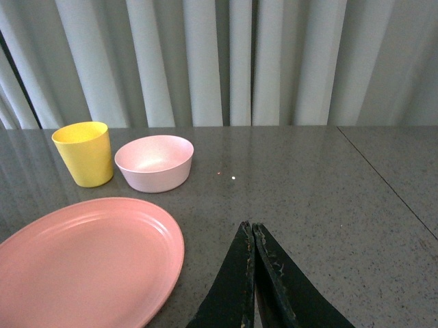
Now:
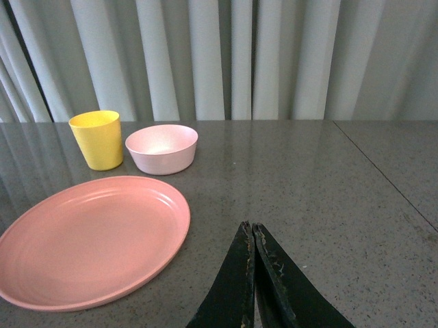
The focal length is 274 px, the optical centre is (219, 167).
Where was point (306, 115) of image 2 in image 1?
[309, 120]
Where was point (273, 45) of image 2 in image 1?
[274, 47]
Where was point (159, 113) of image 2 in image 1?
[153, 118]
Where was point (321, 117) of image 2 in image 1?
[325, 123]
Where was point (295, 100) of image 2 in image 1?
[298, 105]
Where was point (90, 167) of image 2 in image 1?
[78, 183]
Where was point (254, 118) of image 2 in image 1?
[254, 124]
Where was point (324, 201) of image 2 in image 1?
[331, 224]
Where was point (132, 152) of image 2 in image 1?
[122, 169]
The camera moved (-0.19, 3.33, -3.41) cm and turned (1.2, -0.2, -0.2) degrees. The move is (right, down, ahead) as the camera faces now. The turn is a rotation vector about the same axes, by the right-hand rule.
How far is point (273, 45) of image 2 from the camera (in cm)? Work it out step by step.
In image 1: (274, 47)
Lens distortion: small
Corrected for the turn = (274, 47) rotated by (-1.2, 0.2, 0.2) degrees = (275, 54)
Parallax in y = 54 - 45 = 9 px, too small to triangulate
Depth by eye ≈ 55.9 cm
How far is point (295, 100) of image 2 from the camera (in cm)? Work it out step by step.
In image 1: (298, 105)
Lens distortion: small
Corrected for the turn = (298, 105) rotated by (-1.2, 0.2, 0.2) degrees = (299, 111)
Parallax in y = 111 - 100 = 11 px
Pixels from centre = 111 - 167 = -56 px
Depth = (focal length · move down - pixels from centre · move ahead) / parallax = (274 · 3.33 - (-56) · (-3.41)) / 11 = (912.42 - 190.96) / 11 = 721.46 / 11 = 65.6 cm
